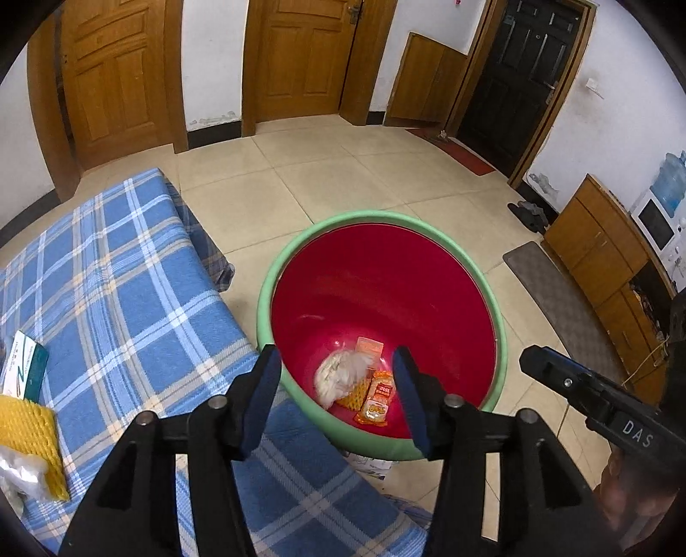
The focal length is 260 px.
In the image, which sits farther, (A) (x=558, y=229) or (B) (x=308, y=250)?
(A) (x=558, y=229)

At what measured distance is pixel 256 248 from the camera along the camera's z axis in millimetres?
929

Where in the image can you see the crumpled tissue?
[341,375]

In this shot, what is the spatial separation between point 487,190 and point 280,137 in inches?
57.97

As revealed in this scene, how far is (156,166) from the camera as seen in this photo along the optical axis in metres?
1.161

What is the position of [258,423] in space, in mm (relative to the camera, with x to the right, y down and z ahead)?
(-29, 50, 82)

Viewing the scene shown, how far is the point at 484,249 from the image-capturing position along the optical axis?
3.815 feet

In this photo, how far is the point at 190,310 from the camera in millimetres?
166

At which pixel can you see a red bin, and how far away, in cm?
[377,283], 35.3 cm

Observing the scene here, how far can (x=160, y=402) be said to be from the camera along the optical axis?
4.93 inches

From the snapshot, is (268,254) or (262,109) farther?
(262,109)

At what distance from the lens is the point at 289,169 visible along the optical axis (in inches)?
50.03

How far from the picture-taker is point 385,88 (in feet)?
5.335

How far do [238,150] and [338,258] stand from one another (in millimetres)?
1406

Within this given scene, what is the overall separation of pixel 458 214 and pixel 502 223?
349 mm

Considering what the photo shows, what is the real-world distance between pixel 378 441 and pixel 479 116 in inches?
107.34

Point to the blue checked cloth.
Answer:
[111,291]

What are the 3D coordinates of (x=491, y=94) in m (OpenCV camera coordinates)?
(1.378, -1.719, 1.632)

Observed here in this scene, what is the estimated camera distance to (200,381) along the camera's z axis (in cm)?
14.0

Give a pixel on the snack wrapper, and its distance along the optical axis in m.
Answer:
[377, 399], 0.386 m

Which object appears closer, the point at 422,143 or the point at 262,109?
the point at 262,109
